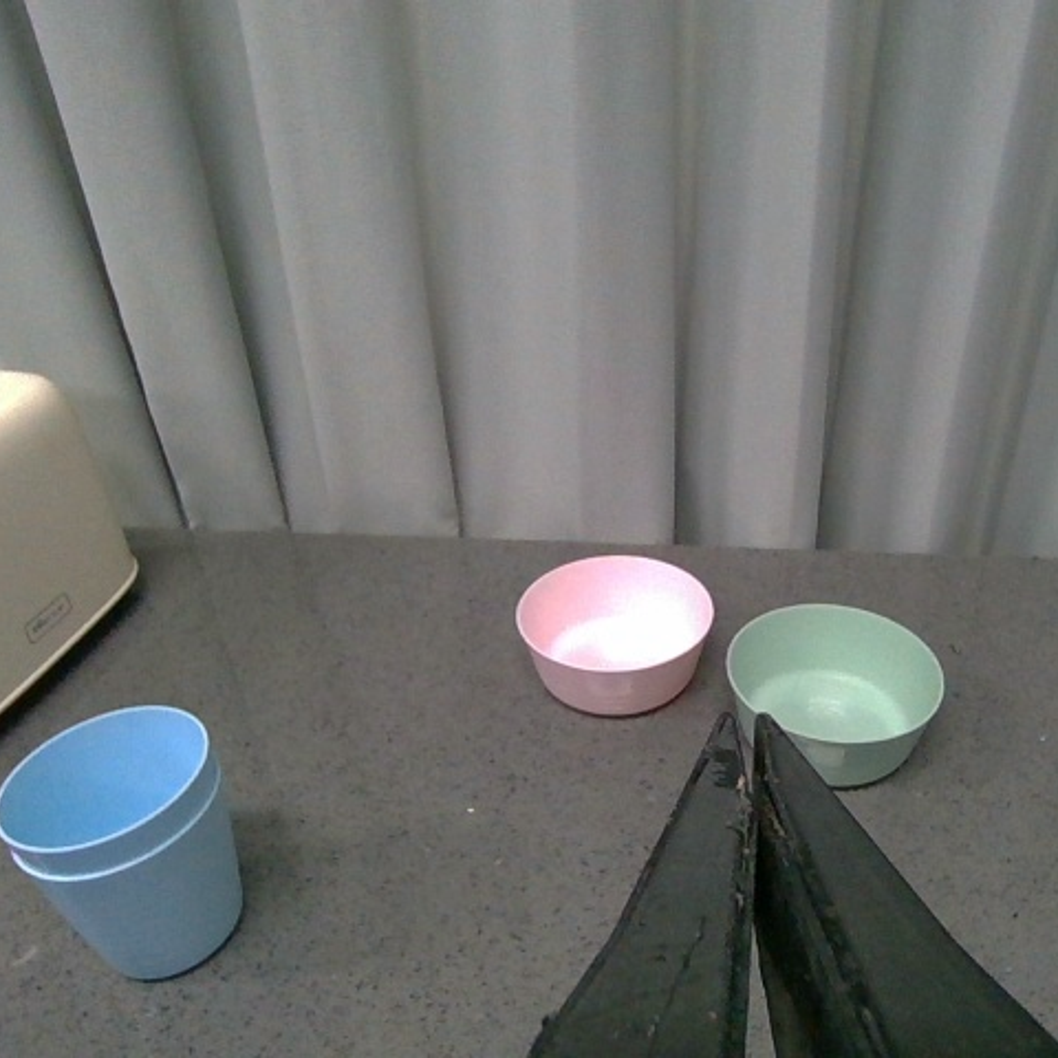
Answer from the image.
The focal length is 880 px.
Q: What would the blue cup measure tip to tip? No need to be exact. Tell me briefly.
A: The longest visible dimension of the blue cup is 11 cm.
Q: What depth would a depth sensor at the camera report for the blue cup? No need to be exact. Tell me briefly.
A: The blue cup lies at roughly 34 cm from the camera.
